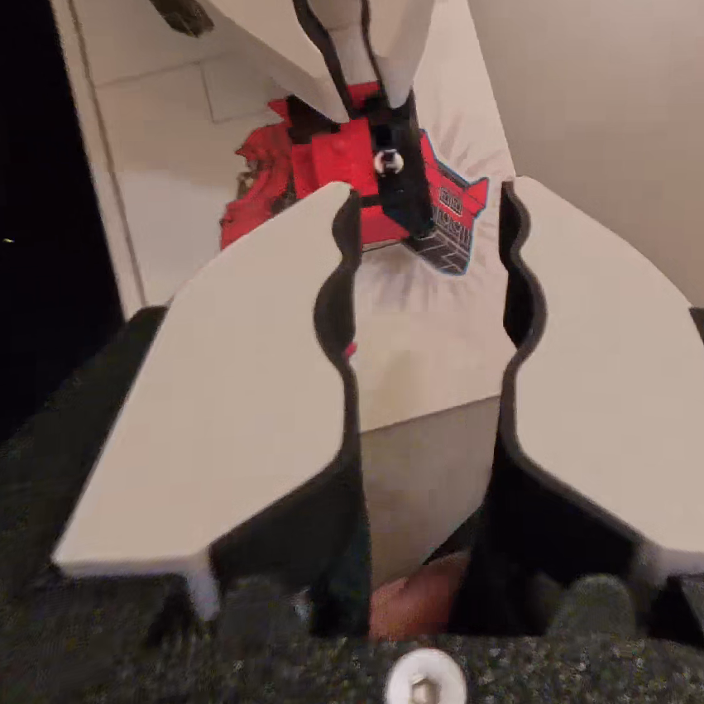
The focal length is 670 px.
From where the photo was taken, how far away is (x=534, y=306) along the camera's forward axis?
0.09 m

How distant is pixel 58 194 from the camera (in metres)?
0.21

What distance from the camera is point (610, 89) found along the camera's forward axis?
189mm

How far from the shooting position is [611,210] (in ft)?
0.63

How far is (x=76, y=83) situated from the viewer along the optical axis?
0.21 m

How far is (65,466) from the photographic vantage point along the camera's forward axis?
0.258 feet

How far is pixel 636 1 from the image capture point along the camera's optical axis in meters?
0.18

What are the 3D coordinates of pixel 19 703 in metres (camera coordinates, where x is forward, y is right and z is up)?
(0.062, -0.025, -0.026)

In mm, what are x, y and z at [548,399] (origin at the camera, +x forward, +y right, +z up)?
(79, 24, -5)

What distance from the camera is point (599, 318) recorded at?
0.292 feet

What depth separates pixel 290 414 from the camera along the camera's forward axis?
8.1cm
